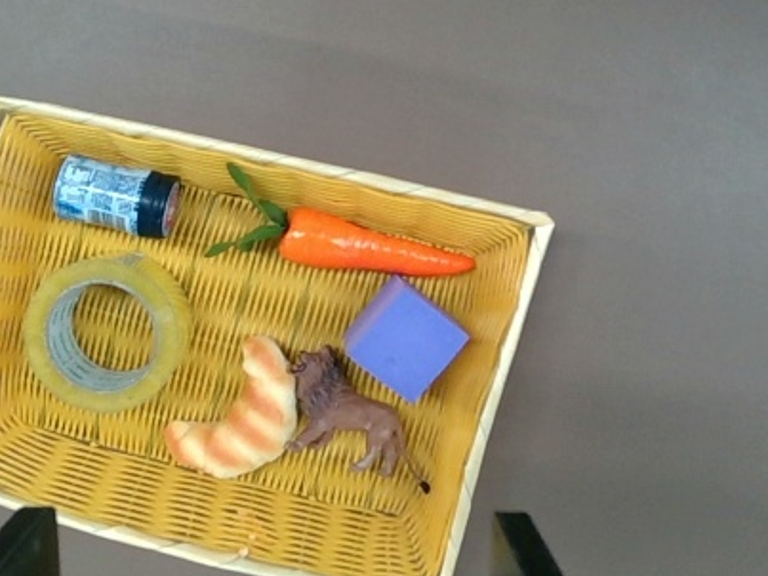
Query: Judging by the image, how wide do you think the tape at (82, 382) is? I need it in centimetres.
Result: 11.6 cm
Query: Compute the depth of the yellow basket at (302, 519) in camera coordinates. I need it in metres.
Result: 0.559 m
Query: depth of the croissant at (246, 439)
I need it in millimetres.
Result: 539 mm
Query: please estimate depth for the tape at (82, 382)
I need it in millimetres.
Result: 532 mm
